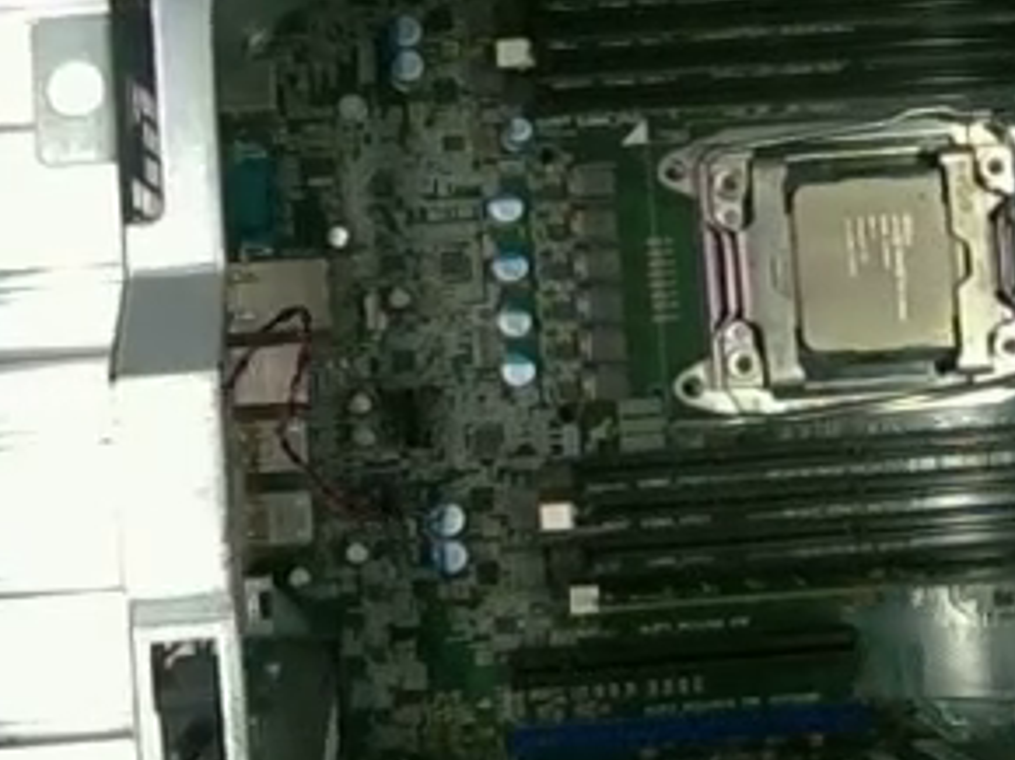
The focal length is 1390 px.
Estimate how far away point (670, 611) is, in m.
0.355
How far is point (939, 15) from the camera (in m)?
0.360
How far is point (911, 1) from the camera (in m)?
0.360
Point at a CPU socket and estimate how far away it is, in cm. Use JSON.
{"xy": [862, 253], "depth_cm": 35.2}
